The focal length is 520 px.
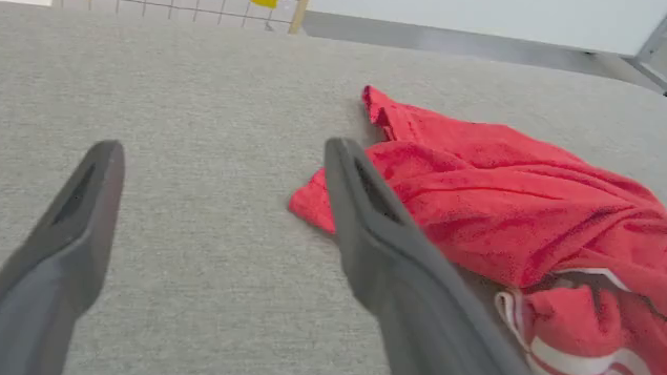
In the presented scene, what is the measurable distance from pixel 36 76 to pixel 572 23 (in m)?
1.517

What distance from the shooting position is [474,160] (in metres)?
0.318

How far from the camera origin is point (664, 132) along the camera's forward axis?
1.928 ft

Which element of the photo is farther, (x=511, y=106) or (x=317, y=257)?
(x=511, y=106)

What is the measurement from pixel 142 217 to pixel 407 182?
0.139 meters

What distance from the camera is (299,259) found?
0.267 metres

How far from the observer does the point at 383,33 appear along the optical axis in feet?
4.333

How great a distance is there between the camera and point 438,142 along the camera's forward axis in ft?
1.079

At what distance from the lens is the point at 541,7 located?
1422 millimetres

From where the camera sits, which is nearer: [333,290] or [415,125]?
[333,290]

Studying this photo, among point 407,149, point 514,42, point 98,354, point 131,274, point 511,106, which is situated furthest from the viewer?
point 514,42

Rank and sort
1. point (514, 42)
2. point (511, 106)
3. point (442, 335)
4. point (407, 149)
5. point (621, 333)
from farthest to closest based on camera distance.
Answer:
point (514, 42), point (511, 106), point (407, 149), point (621, 333), point (442, 335)

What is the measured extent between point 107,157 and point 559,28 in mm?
1603

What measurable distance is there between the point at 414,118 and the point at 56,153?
222 mm

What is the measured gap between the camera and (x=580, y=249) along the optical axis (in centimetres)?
27.7

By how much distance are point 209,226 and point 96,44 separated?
0.180 m

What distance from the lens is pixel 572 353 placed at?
23.9cm

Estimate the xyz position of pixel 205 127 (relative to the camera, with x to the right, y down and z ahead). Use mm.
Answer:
(-77, -37, 309)

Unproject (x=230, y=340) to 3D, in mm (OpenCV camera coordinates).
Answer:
(-43, 65, 223)

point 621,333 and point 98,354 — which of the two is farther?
point 621,333

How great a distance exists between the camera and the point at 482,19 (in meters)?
1.381

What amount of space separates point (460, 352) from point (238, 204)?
0.215m

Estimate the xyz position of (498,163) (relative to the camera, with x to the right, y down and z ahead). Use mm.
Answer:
(91, -15, 318)
